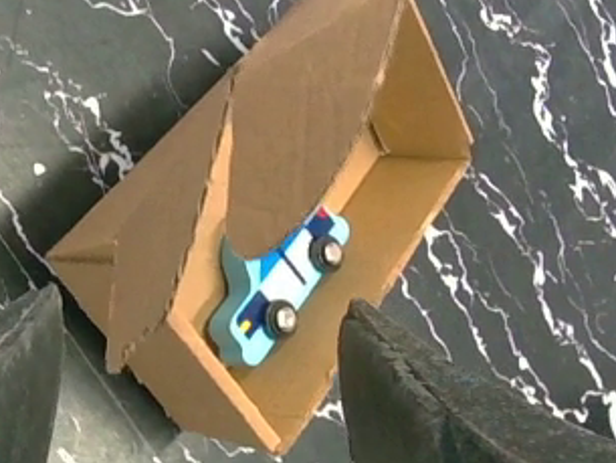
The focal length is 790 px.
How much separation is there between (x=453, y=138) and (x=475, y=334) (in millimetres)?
118

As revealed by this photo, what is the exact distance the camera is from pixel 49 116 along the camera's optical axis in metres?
0.294

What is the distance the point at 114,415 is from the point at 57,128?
11.1 centimetres

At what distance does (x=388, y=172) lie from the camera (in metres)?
0.390

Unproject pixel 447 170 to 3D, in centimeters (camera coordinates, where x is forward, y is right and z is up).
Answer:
(37.7, 6.3, 2.8)

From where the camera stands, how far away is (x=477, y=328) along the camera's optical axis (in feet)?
1.440

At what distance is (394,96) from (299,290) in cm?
10.9

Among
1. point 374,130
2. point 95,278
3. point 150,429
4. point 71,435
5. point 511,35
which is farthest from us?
point 511,35

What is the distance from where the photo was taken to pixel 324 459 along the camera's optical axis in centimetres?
35.1

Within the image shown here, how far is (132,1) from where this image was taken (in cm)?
33.0

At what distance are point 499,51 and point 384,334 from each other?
41.9 centimetres

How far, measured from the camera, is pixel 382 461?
0.111 metres

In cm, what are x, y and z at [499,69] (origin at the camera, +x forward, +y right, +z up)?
(50.3, 11.7, 10.0)

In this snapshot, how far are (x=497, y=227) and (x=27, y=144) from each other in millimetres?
281

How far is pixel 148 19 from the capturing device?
13.15 inches

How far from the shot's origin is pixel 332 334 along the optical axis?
317 millimetres

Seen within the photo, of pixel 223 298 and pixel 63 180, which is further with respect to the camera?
pixel 223 298

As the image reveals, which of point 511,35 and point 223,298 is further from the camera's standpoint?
point 511,35

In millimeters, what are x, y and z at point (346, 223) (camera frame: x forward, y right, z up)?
(353, 16, 4)

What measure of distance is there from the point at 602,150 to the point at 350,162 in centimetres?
25.6

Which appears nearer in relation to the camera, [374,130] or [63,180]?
[63,180]

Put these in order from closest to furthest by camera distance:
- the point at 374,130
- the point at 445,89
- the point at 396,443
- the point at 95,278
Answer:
the point at 396,443, the point at 95,278, the point at 445,89, the point at 374,130

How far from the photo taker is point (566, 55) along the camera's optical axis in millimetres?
561
